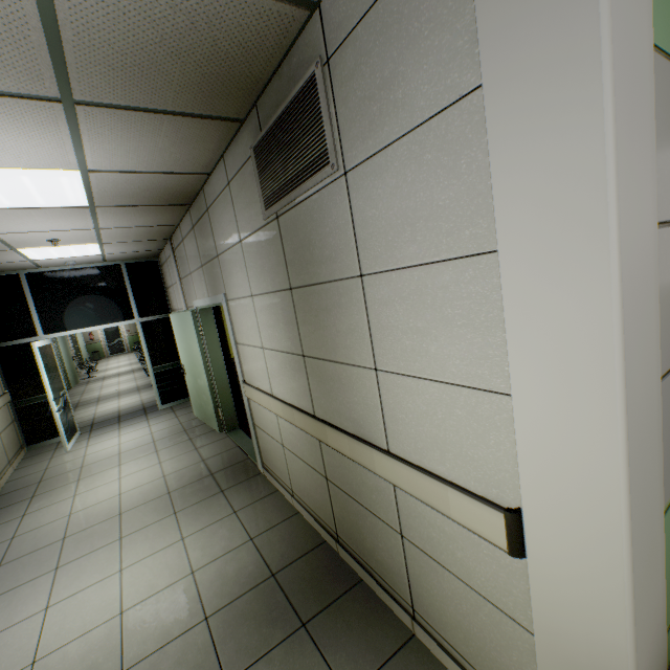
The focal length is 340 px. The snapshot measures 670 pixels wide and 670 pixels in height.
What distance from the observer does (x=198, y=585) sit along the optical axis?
2.58 meters

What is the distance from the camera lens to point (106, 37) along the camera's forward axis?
4.73 feet

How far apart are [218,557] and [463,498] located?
2.43m

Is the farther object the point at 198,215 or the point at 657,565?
the point at 198,215

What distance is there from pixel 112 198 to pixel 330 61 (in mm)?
2866

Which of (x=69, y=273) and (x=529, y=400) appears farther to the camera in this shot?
(x=69, y=273)

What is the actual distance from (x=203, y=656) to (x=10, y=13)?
331 cm

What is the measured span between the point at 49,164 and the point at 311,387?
2519 mm

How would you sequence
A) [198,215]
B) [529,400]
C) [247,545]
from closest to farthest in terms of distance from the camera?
[529,400] → [247,545] → [198,215]

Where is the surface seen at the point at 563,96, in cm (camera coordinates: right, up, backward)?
(56, 58, -82)

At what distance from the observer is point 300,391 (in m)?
2.61

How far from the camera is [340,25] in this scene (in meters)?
1.41

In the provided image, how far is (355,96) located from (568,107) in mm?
909

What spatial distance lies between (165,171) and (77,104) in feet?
3.53

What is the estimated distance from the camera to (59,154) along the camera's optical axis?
2.33 meters

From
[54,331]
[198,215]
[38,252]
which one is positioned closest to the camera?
[198,215]

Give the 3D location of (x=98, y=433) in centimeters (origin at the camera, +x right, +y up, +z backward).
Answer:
(-461, -193, -654)

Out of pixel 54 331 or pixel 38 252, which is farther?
pixel 54 331

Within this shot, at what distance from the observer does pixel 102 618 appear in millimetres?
2445

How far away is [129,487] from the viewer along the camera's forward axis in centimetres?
427

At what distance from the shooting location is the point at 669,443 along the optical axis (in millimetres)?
1192

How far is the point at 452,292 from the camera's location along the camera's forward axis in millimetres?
1245

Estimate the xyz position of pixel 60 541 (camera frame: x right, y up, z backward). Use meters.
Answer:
(-2.80, -2.11, -3.41)
